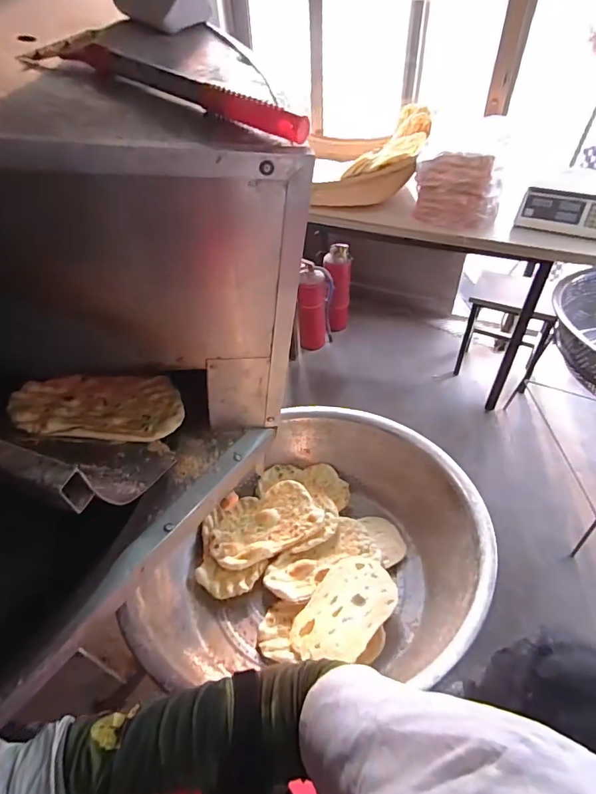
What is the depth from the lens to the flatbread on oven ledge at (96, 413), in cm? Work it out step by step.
Edges: (6, 408), (184, 408)
Actual size across the line of sight ≈ 28.0 cm
Size in pixels = 184 - 6 = 178 px
Focal length ≈ 440 px
Depth = focal length · actual size / size in pixels = 440 · 28.0 / 178 = 69.2 cm
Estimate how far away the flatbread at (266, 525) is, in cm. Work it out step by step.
Edges: (209, 552), (313, 500)
Actual size across the line of sight ≈ 26.6 cm
Size in pixels = √((313 - 209)² + (552 - 500)²) = 116 px
Depth = focal length · actual size / size in pixels = 440 · 26.6 / 116 = 100.9 cm
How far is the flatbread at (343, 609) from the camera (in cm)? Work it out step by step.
Edges: (376, 560), (302, 660)
Actual size across the line of sight ≈ 23.9 cm
Size in pixels = √((376 - 302)² + (660 - 560)²) = 124 px
Depth = focal length · actual size / size in pixels = 440 · 23.9 / 124 = 84.8 cm
